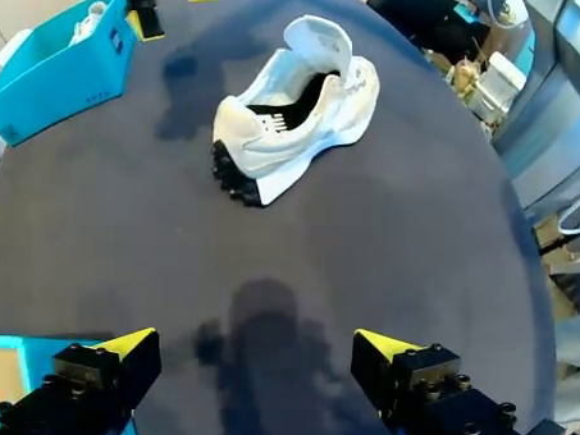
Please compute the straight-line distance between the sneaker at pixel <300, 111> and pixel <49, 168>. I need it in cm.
41.0 cm.
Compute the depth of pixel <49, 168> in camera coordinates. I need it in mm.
312 mm.
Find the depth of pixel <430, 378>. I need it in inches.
2.6 in.
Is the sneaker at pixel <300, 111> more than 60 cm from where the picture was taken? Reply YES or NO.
NO.
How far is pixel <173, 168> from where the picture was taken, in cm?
32.1 cm.
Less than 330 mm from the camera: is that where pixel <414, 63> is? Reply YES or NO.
NO.
